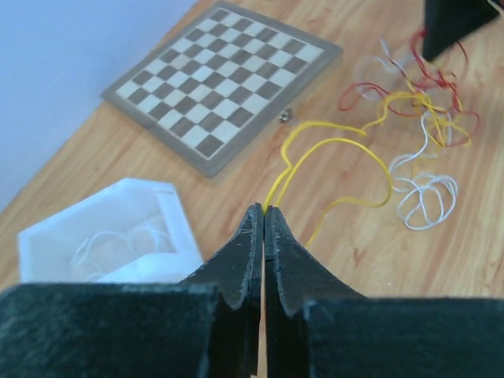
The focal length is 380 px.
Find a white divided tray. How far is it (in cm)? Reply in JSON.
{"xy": [116, 239], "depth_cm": 49.9}
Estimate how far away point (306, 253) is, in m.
0.097
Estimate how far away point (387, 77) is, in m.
0.565
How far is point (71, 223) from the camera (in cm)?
45.5
